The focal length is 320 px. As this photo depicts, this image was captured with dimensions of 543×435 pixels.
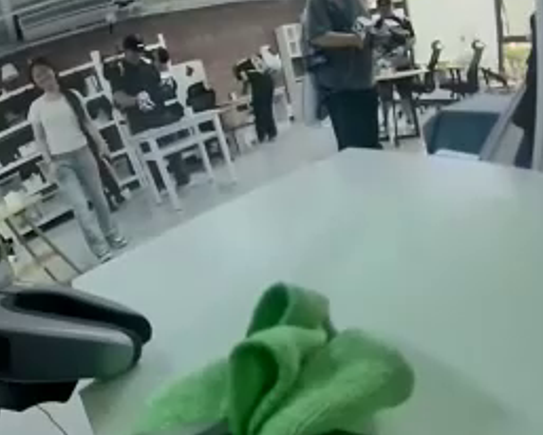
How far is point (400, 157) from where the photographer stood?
0.577 metres

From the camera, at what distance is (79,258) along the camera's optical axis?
8.825 ft

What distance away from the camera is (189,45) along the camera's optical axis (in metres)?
4.511

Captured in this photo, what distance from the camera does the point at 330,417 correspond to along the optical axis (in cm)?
8.1

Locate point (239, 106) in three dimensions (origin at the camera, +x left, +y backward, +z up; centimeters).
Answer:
(46.2, -465.5, 164.7)

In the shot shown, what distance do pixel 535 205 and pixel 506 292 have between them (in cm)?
19.0

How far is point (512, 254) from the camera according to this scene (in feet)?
0.814

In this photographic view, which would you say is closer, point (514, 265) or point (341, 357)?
point (341, 357)

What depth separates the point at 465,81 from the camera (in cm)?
427.4

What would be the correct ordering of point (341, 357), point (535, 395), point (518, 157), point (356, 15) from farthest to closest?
point (356, 15) → point (518, 157) → point (535, 395) → point (341, 357)

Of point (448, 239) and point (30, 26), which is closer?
point (448, 239)

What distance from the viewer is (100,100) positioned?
13.024 ft

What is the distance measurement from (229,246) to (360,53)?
1.679 m

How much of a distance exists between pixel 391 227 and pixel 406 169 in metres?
0.202

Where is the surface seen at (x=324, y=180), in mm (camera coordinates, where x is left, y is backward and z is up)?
(-90, -545, 64)

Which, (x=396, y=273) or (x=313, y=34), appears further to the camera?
(x=313, y=34)

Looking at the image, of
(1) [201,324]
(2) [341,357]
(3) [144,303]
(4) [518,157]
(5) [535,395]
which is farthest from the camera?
(4) [518,157]

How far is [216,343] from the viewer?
0.787ft

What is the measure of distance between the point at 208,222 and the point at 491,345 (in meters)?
0.409

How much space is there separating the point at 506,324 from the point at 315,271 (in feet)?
0.571

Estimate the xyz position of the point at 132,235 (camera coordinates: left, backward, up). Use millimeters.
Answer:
(1306, -2840, -147)

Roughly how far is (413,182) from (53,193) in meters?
4.625

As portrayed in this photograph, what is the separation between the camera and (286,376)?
0.088m
